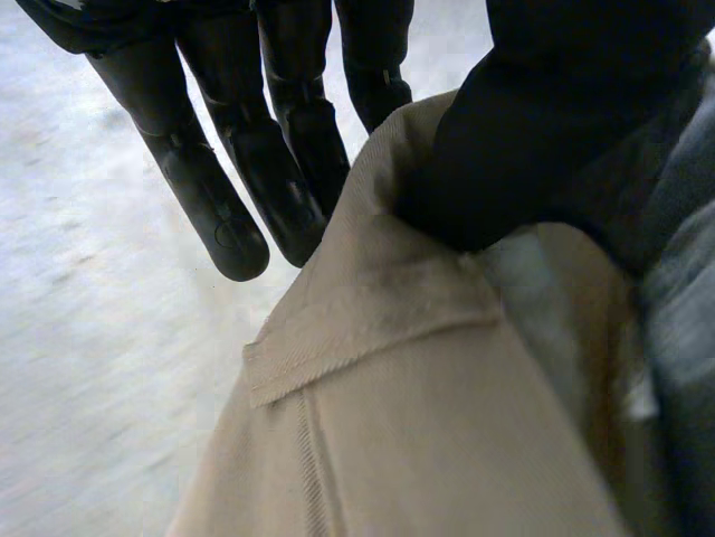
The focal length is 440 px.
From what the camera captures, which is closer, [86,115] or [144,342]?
[144,342]

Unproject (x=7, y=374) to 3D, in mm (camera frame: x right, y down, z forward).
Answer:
(-422, 122, 522)

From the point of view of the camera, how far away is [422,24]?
109.4 cm

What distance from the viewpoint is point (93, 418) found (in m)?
0.520

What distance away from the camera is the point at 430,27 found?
1.094 m

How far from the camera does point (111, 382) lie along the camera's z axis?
54.5 centimetres

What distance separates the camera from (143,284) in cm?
61.5

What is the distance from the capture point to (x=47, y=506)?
1.545 feet

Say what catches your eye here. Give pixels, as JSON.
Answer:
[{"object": "beige garment", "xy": [425, 425]}]

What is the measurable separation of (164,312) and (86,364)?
11.1 centimetres

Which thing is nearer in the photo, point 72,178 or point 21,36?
point 72,178

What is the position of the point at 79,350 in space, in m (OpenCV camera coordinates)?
(-0.355, 0.100, 0.553)

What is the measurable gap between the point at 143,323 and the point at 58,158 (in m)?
0.320

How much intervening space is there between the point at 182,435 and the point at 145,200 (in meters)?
0.363

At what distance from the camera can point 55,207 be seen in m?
0.639

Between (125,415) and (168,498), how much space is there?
111 millimetres

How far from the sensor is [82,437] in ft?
1.668

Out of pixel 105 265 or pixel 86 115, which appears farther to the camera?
pixel 86 115
